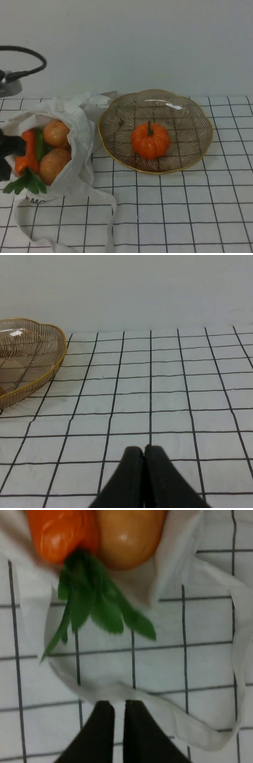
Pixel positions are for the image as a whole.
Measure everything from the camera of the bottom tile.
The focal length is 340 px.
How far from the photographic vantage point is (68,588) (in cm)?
19.2

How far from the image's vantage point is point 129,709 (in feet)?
0.35

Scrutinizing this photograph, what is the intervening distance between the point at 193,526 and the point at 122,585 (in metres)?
0.06

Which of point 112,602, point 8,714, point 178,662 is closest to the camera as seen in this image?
point 112,602

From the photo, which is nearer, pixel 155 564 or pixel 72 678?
pixel 155 564

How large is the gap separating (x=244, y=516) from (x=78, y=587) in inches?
7.78

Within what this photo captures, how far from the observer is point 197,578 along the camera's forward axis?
0.29m

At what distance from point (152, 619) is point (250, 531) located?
4.78 inches

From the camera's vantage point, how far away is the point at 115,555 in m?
0.22

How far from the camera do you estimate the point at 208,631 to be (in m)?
0.30

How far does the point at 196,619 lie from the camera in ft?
0.99

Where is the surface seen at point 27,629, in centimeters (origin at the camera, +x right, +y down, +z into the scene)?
(-7.7, -0.5, 26.0)

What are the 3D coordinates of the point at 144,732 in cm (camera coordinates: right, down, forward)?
(0.5, 2.6, 9.1)

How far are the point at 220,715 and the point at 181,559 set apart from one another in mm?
162

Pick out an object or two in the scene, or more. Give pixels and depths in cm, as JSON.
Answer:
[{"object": "carrot", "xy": [58, 530], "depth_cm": 18.6}]

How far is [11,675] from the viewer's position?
10.30 inches

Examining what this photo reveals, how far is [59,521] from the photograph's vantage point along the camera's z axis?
0.606 ft

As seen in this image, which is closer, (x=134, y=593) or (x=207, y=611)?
(x=134, y=593)
